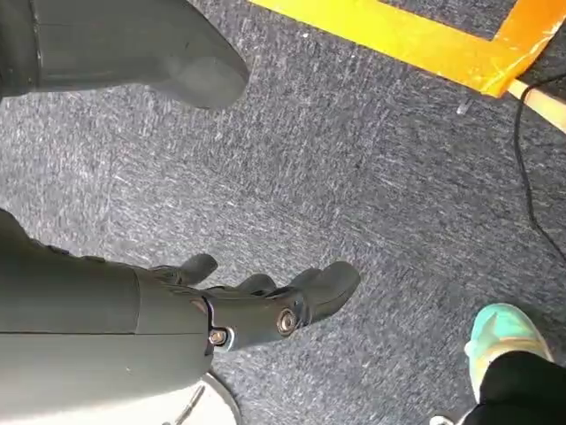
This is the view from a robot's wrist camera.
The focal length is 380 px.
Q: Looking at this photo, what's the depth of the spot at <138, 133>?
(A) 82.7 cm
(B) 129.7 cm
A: A
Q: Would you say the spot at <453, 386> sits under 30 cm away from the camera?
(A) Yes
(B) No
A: B
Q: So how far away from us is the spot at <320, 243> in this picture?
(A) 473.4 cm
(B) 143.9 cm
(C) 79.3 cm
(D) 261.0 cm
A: C
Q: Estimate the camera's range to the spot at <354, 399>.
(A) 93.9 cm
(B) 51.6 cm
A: A
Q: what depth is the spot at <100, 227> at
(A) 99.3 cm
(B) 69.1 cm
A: A
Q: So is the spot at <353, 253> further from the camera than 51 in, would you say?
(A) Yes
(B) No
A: B
